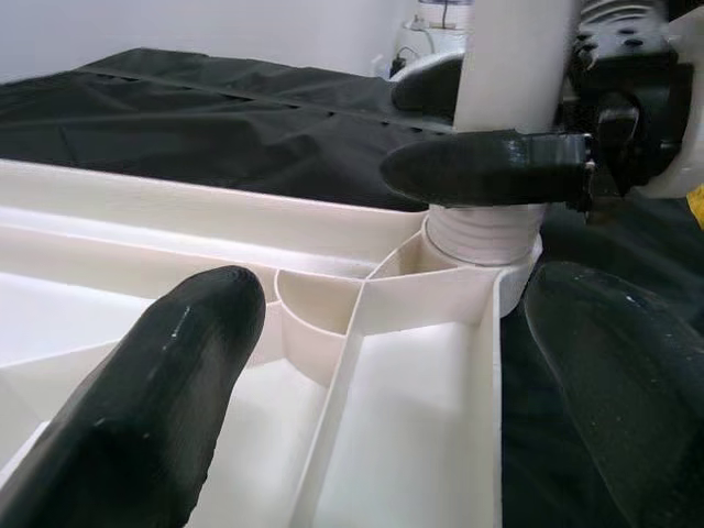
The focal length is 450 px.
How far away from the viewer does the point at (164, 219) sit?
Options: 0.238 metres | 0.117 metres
0.238 metres
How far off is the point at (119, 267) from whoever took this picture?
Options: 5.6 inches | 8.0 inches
8.0 inches
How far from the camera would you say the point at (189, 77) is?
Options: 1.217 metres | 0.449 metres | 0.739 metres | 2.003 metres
0.449 metres
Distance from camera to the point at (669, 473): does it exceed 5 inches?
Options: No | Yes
No
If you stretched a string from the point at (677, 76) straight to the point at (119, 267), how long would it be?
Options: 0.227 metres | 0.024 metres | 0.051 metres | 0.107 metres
0.227 metres
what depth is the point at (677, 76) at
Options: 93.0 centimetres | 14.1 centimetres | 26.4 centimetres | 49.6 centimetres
14.1 centimetres
